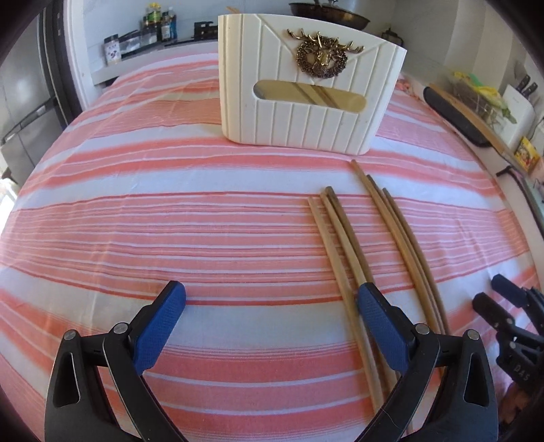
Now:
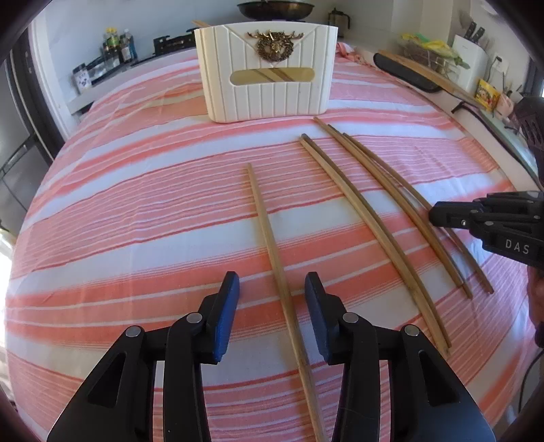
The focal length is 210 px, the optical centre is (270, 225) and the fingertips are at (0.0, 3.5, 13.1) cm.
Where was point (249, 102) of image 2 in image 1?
[274, 123]
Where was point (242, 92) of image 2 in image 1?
[266, 108]
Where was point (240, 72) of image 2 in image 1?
[268, 82]
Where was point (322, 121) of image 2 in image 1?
[361, 167]
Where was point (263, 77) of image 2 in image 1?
[301, 94]
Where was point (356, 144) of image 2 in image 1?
[395, 211]
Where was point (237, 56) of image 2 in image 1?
[268, 59]
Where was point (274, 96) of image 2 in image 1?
[308, 121]
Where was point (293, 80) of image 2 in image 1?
[338, 106]
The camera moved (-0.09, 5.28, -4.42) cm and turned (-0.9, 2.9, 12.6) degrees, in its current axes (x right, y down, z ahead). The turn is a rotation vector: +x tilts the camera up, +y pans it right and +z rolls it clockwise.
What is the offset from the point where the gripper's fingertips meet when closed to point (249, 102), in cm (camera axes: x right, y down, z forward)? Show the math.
Match in image 1: (274, 123)
Lens distortion: too large to triangulate
Depth by eye ~ 21.4 cm
Right of the camera ~ -2.4 cm
Down from the camera ~ -14.3 cm
From the fingertips = (right, down, depth) - fingertips = (-2.4, -14.3, 21.4) - (0.0, 3.5, 13.1) = (-2.4, -17.8, 8.3) cm
Between the fingers? no
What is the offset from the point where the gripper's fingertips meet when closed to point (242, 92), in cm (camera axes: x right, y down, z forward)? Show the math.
Match in image 1: (266, 108)
Lens distortion: too large to triangulate
Depth by eye ~ 20.2 cm
Right of the camera ~ -3.2 cm
Down from the camera ~ -15.0 cm
From the fingertips = (right, down, depth) - fingertips = (-3.2, -15.0, 20.2) - (0.0, 3.5, 13.1) = (-3.2, -18.5, 7.1) cm
Between the fingers? no
